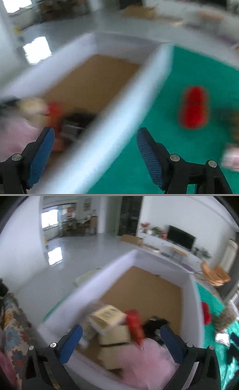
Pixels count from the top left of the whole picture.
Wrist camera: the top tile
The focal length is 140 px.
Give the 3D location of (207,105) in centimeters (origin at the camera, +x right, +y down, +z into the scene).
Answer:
(23.8, 2.4, 32.6)

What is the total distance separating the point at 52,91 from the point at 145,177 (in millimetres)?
348

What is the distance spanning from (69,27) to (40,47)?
0.957 meters

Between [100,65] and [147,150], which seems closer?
[147,150]

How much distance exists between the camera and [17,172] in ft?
0.177

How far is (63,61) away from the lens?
0.441 meters

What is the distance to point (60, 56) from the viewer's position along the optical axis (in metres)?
0.422

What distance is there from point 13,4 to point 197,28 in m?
4.844

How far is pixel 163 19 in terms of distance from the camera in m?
2.424

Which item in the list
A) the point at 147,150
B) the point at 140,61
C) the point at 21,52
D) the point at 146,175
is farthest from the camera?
the point at 21,52

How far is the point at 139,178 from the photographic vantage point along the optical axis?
226mm

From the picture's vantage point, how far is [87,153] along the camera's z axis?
0.196 m

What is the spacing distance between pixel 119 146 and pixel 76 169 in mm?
112

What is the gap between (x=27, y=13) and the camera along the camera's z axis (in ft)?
10.514

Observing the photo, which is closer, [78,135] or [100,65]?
[78,135]

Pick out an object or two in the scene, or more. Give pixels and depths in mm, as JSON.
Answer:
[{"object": "green mat", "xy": [199, 68], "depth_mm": 437}]

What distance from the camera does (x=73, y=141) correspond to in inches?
11.02

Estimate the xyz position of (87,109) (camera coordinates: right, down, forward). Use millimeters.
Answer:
(-78, 31, 345)
